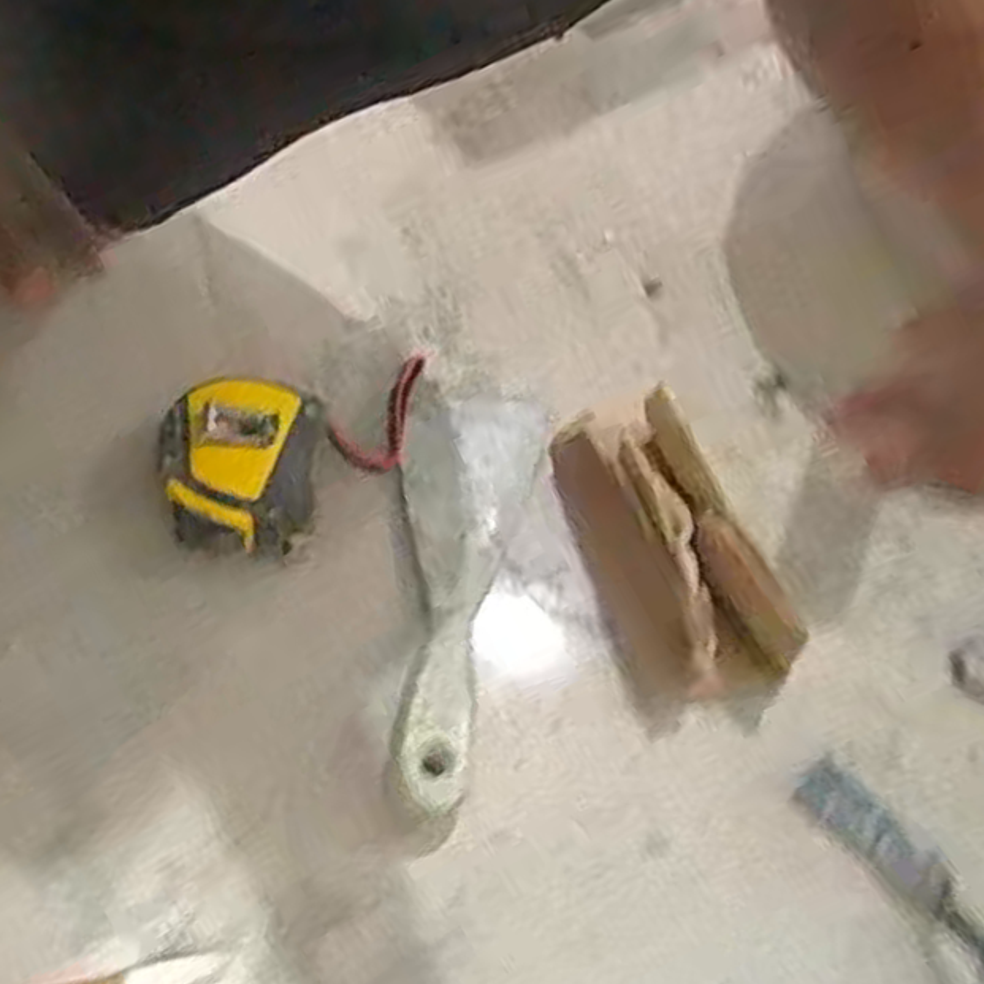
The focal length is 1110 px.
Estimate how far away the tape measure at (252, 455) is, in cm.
48.5
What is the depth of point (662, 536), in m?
0.443
